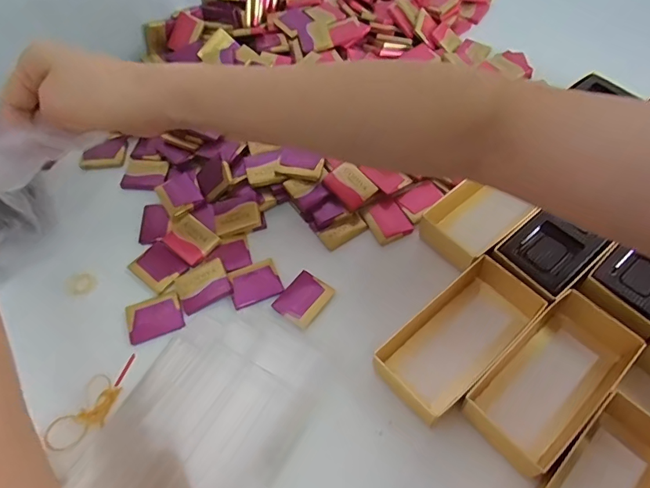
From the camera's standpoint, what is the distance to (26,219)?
325mm

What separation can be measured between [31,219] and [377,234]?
254 millimetres

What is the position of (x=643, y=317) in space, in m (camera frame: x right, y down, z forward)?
(0.215, 0.049, 0.295)

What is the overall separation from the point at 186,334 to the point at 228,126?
0.154 meters

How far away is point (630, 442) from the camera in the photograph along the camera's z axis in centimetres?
28.0

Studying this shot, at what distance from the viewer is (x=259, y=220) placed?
14.82 inches

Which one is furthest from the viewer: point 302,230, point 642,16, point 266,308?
point 642,16

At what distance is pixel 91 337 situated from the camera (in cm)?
34.5

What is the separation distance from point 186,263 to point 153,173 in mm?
109

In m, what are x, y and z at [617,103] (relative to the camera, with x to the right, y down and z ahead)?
(0.159, -0.076, 0.238)

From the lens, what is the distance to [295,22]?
49.0 centimetres

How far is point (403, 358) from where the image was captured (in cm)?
31.9

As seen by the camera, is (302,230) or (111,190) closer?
(302,230)

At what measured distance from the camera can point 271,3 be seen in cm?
51.3

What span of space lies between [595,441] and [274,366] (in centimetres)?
21.6

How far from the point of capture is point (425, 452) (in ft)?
0.941

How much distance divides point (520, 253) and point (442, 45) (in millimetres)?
265

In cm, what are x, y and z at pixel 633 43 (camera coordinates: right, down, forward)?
(62.0, -40.1, 87.9)

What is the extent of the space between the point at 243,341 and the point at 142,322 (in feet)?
0.264

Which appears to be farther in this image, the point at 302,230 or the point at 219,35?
the point at 219,35

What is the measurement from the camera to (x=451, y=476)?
279 mm

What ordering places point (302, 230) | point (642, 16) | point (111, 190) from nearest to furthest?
point (302, 230) → point (111, 190) → point (642, 16)

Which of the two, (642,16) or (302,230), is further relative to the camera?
(642,16)
